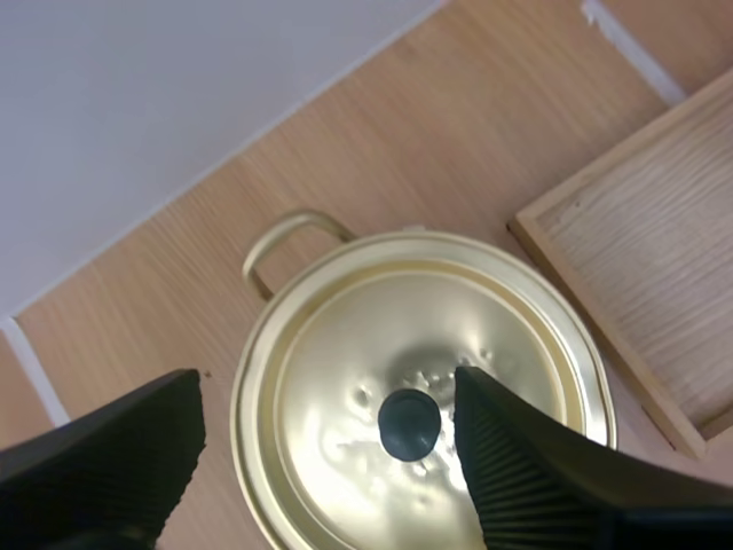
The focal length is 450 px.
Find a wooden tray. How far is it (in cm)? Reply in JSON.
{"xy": [632, 235], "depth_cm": 26.0}
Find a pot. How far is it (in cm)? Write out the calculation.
Pixel: (347, 463)
Endpoints: (235, 380), (606, 380)
Apparent span = 606 - 235 = 371 px
True span ~ 16.7 cm
Distance from the camera = focal length * true span / apparent span = 450 * 16.7 / 371 = 20.3 cm
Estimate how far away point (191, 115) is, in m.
0.253
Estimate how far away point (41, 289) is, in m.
0.311
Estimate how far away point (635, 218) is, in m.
0.261
